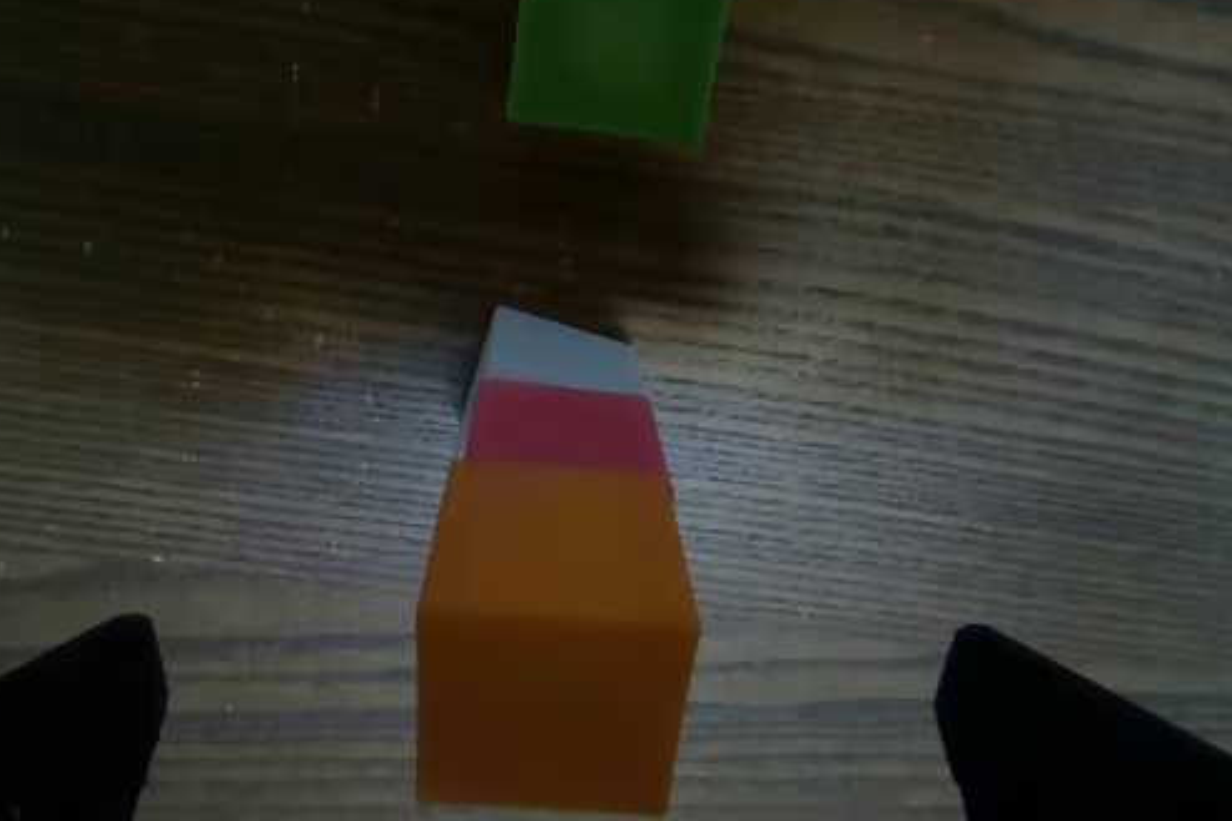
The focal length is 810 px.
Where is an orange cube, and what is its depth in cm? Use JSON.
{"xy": [559, 647], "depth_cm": 7.5}
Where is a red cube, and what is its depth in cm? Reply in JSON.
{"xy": [564, 430], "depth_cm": 10.7}
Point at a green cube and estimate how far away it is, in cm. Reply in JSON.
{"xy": [624, 28], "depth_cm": 10.0}
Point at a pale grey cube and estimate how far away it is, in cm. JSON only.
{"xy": [559, 353], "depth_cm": 13.1}
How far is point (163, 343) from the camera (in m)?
0.14
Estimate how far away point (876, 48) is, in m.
0.12
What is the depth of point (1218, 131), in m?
0.13
